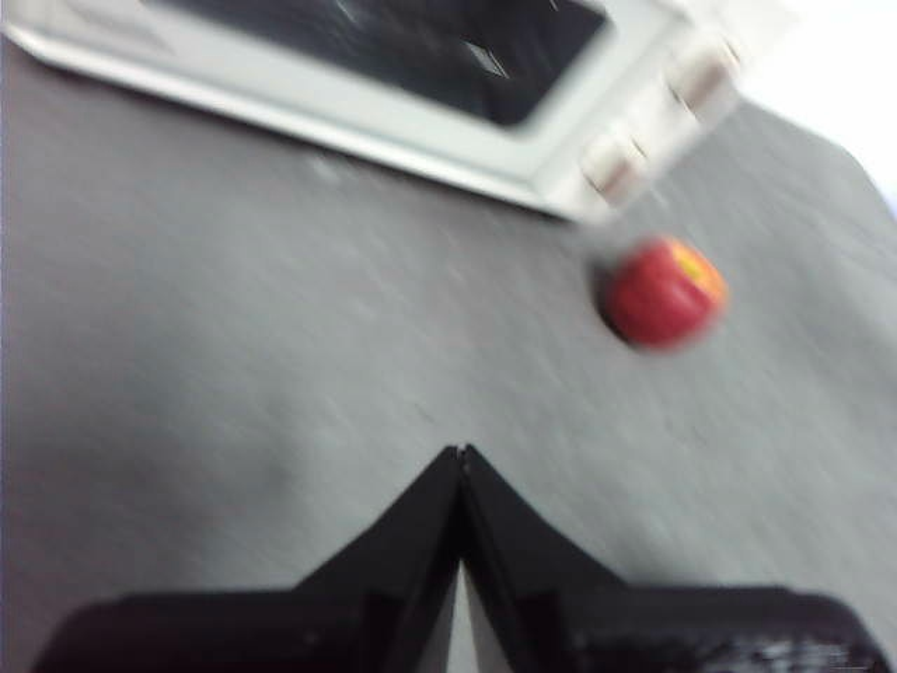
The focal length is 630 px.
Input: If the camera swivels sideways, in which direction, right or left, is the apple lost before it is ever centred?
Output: Left
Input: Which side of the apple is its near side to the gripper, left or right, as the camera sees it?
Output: Left
